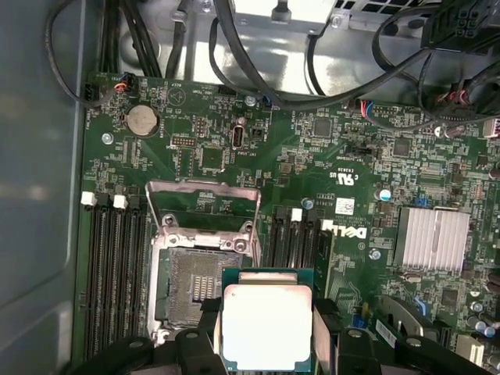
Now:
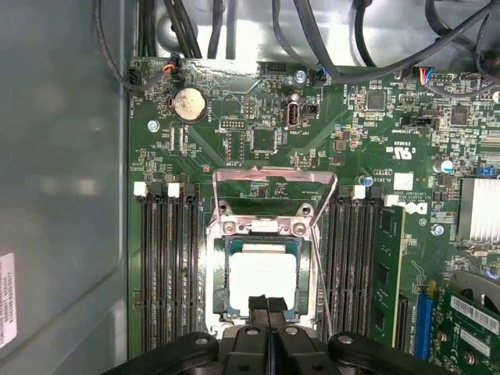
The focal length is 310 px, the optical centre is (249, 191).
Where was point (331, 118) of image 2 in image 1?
[278, 141]
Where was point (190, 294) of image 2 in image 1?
[133, 300]
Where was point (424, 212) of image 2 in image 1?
[363, 236]
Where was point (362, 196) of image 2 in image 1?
[299, 218]
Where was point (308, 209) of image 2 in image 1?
[251, 227]
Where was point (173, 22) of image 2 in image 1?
[134, 40]
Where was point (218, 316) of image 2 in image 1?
[159, 322]
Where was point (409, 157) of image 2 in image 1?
[352, 183]
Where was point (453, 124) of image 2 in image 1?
[395, 155]
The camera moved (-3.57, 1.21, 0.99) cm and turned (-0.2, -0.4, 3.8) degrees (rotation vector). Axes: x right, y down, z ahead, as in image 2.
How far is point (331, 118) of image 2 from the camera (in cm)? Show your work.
Match in image 1: (278, 141)
Lens distortion: small
Corrected for the turn = (278, 141) rotated by (0.2, 0.4, -3.8) degrees = (277, 138)
Disparity in x = 277 − 331 = -54 px
Pixels from centre = 277 − 249 = 28 px
Depth = (focal length × move right − pixels from centre × move ahead) ÷ disparity = (310 × (-3.57) − 28 × 0.99) ÷ (-54) = (-1106.7 − 27.72) ÷ (-54) = -1134.42 ÷ (-54) = 21.0 cm
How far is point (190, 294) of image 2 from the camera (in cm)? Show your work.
Match in image 1: (133, 300)
Lens distortion: small
Corrected for the turn = (133, 300) rotated by (0.2, 0.4, -3.8) degrees = (143, 306)
Disparity in x = 143 − 190 = -47 px
Pixels from centre = 143 − 249 = -106 px
Depth = (focal length × move right − pixels from centre × move ahead) ÷ disparity = (310 × (-3.57) − (-106) × 0.99) ÷ (-47) = (-1106.7 − (-104.94)) ÷ (-47) = -1001.76 ÷ (-47) = 21.3 cm
